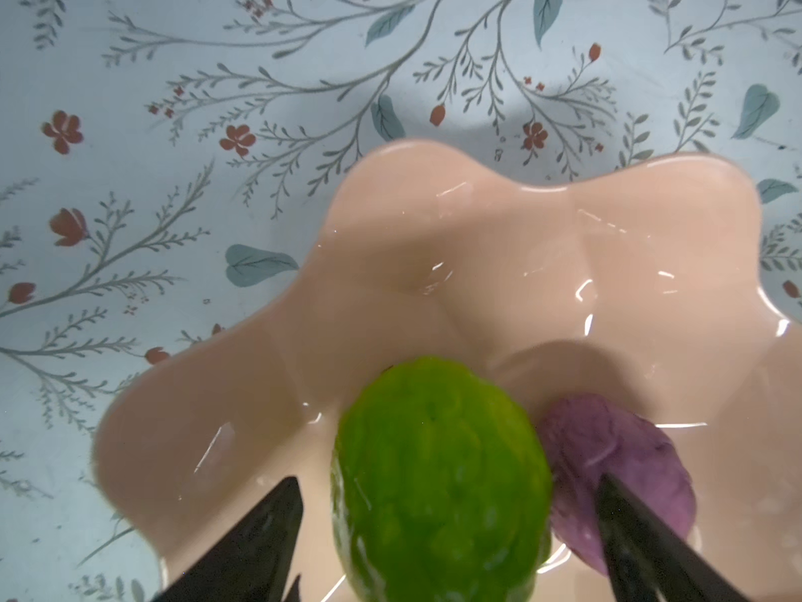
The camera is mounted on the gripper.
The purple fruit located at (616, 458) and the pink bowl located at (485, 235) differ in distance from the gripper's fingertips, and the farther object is the pink bowl.
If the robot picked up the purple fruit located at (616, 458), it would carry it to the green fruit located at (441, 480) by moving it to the left in the frame.
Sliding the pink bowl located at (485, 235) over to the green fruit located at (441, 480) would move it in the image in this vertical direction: down.
